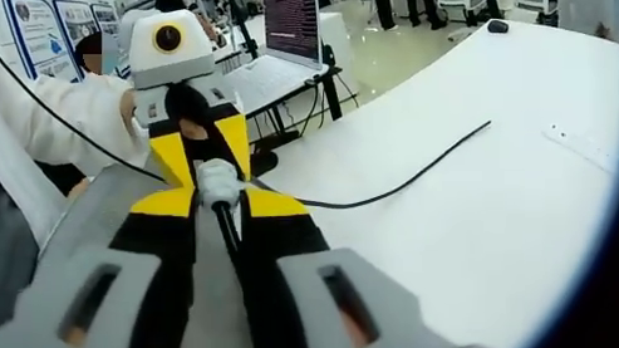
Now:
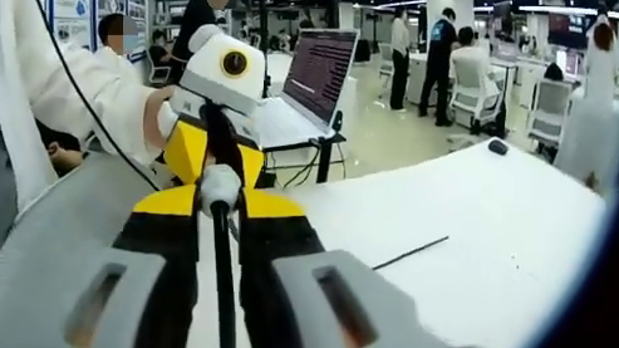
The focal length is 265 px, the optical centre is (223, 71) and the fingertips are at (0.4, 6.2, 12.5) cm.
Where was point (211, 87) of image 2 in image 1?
[161, 72]
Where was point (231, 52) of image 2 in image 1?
[160, 28]
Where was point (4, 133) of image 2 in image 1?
out of view
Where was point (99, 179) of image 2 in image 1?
[111, 191]
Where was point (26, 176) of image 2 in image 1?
[36, 210]
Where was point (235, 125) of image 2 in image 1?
[205, 94]
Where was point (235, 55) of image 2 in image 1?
[165, 30]
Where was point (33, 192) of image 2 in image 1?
[49, 224]
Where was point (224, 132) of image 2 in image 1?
[198, 114]
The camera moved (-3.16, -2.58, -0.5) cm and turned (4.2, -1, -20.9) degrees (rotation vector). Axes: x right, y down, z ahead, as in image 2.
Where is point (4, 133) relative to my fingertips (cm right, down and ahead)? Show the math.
Match in image 1: out of view, so can't triangulate
Estimated depth ≈ 18.1 cm
Right of the camera ≈ -20.8 cm
Down from the camera ≈ 5.9 cm
From the fingertips = (right, down, depth) - fingertips = (-20.8, 5.9, 18.1) - (0.4, 6.2, 12.5) = (-21.2, -0.3, 5.6) cm
Between the fingers? no
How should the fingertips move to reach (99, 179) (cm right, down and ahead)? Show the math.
Match in image 1: (111, 191)
Lens distortion: too large to triangulate
Estimated depth ≈ 29.7 cm
Right of the camera ≈ -16.1 cm
Down from the camera ≈ 14.0 cm
From the fingertips = (right, down, depth) - fingertips = (-16.1, 14.0, 29.7) - (0.4, 6.2, 12.5) = (-16.5, 7.8, 17.2) cm
Between the fingers? no
